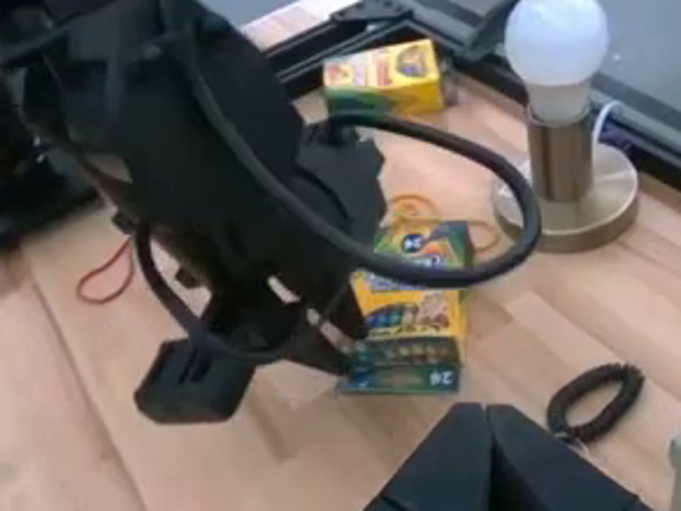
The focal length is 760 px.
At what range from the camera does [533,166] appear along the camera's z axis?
0.481m

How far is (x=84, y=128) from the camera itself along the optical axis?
26.2cm

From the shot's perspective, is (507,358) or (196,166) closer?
(196,166)

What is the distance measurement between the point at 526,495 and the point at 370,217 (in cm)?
25.8

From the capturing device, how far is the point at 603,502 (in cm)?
6.9

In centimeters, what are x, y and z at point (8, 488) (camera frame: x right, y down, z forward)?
(-18.8, 13.4, 44.1)

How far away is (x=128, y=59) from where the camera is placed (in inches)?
9.71

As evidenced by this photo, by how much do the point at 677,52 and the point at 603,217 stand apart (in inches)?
76.36

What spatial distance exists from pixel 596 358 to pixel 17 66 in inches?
12.24

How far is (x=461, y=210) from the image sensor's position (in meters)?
0.529

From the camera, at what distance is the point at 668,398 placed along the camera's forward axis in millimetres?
376

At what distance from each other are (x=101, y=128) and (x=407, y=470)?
0.657 feet

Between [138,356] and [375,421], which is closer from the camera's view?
[375,421]

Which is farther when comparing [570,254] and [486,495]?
[570,254]

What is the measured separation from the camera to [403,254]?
1.566 feet

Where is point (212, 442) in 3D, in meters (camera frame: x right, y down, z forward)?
(-0.071, 0.106, 0.429)

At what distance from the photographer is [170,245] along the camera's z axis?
33.7 centimetres

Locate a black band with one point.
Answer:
(591, 398)
